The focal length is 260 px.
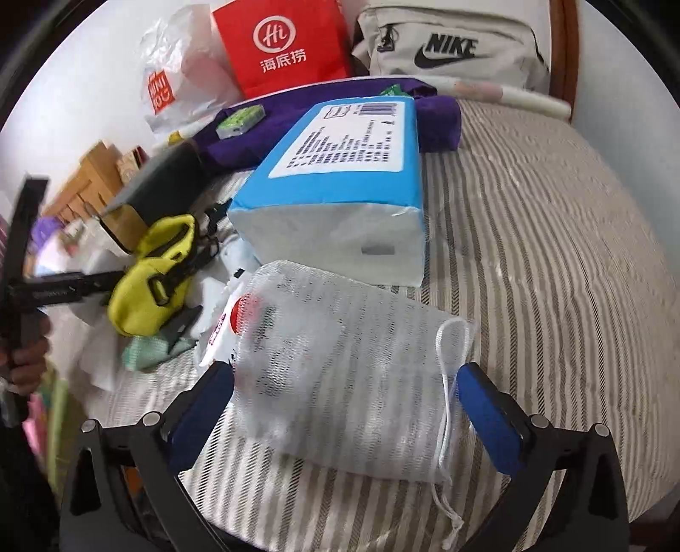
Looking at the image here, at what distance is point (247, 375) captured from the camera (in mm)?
107

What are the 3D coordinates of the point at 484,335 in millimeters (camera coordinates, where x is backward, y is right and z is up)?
(-116, 69, -23)

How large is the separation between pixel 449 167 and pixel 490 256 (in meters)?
0.10

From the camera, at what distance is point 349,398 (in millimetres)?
112

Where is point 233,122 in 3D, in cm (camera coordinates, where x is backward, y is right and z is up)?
(-31.2, -17.0, 25.2)

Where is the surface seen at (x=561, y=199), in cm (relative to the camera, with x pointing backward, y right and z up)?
(-16.0, 18.8, 7.8)

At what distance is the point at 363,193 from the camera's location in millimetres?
97

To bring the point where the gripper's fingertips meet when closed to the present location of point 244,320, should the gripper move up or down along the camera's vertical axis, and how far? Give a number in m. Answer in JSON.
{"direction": "up", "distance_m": 0.023}

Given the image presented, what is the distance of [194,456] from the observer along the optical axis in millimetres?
61

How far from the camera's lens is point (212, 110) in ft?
1.34

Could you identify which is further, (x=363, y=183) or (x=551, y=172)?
(x=551, y=172)

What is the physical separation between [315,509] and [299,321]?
90 millimetres

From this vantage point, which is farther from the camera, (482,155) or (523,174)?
(482,155)

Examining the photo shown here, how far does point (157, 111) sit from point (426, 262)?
25.68 inches

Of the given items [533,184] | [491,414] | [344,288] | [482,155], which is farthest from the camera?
[482,155]

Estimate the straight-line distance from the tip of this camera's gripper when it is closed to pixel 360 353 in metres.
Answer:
0.01

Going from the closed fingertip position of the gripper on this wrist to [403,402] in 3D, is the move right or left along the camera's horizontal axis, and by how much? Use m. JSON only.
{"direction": "right", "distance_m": 0.025}

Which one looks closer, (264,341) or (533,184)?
(264,341)

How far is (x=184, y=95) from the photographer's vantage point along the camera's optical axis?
13.93 inches

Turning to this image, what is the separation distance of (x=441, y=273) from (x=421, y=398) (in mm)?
69

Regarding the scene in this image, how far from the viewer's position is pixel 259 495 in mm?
91

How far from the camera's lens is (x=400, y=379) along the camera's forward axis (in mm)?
114

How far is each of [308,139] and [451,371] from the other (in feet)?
0.48

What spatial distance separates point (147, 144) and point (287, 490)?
1.04 meters

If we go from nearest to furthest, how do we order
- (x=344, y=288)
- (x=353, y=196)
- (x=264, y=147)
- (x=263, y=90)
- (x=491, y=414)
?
(x=491, y=414) → (x=353, y=196) → (x=344, y=288) → (x=264, y=147) → (x=263, y=90)

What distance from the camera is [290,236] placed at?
0.386 ft

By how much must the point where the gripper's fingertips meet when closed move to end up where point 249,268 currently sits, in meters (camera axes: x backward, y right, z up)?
(-0.009, -0.054, 0.048)
